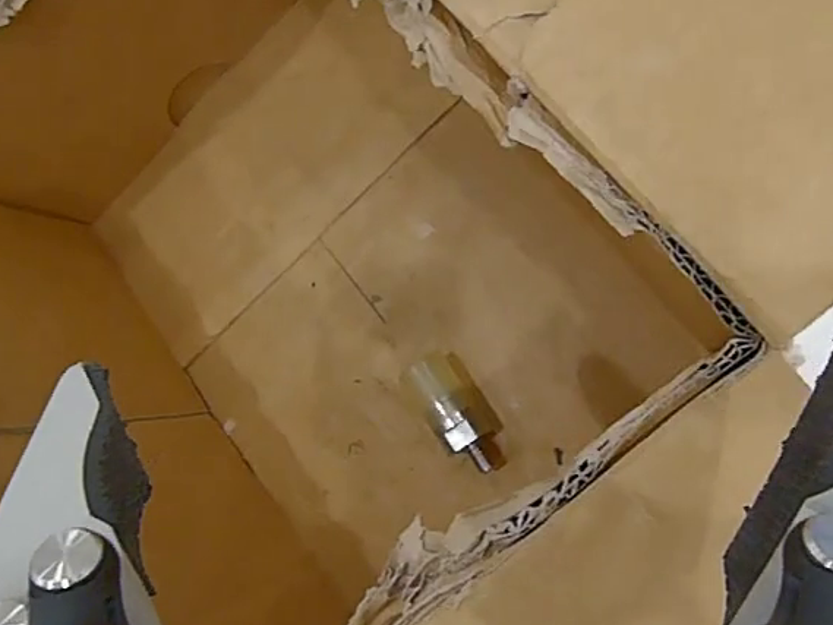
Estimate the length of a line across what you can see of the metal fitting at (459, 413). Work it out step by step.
True size ≈ 6.3 cm
Endpoints: (425, 358), (494, 469)
Size in pixels = sqrt((494 - 425)^2 + (469 - 358)^2) = 131 px
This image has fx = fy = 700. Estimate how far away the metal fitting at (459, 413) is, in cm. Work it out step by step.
Distance = focal length * true size / size in pixels = 700 * 6.3 / 131 = 33.7 cm
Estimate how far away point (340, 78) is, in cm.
37.7
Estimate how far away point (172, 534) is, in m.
0.32
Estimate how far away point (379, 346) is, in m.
0.36
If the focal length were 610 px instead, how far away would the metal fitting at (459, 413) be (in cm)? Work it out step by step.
Distance = focal length * true size / size in pixels = 610 * 6.3 / 131 = 29.3 cm
